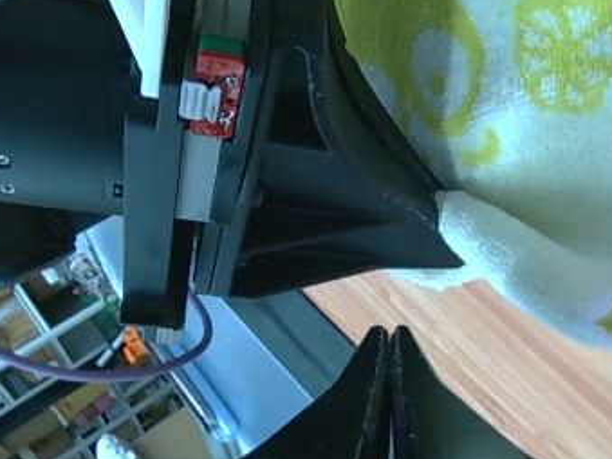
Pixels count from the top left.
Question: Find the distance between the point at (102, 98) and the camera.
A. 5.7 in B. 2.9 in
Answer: A. 5.7 in

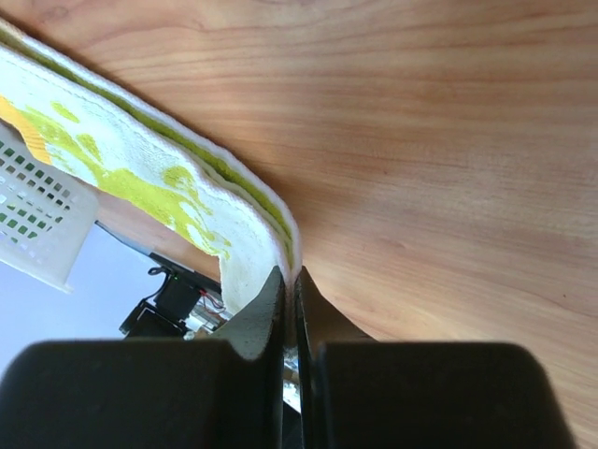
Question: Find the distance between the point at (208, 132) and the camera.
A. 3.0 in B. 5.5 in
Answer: B. 5.5 in

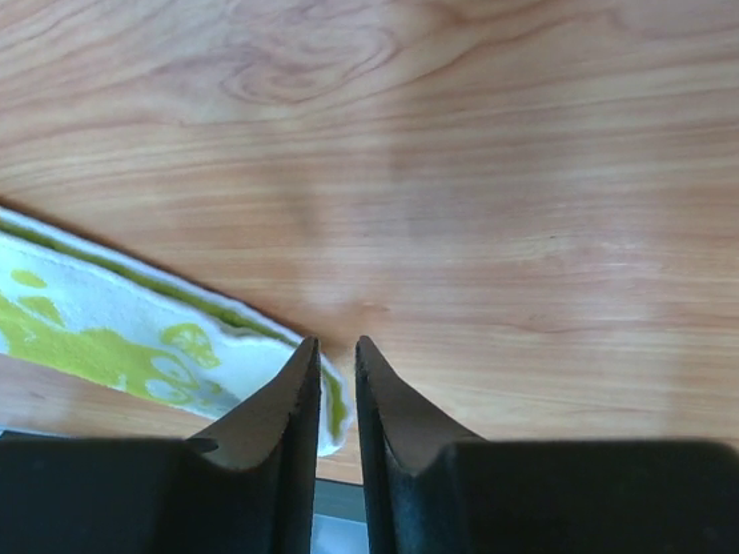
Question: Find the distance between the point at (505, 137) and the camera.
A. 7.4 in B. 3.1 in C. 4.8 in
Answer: C. 4.8 in

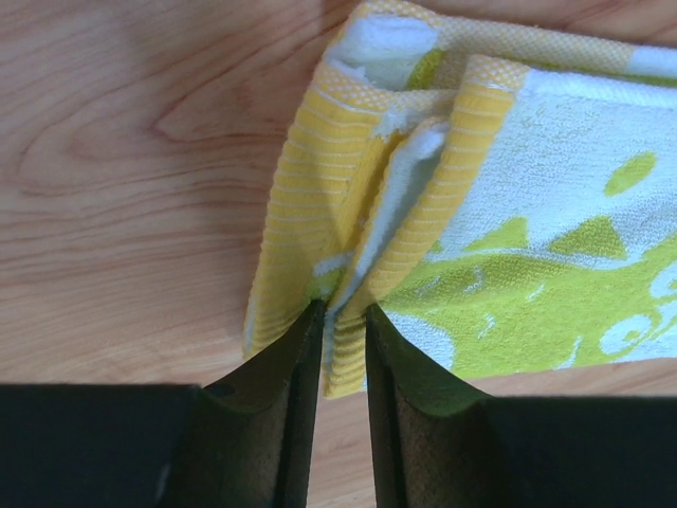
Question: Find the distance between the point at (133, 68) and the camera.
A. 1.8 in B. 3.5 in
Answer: B. 3.5 in

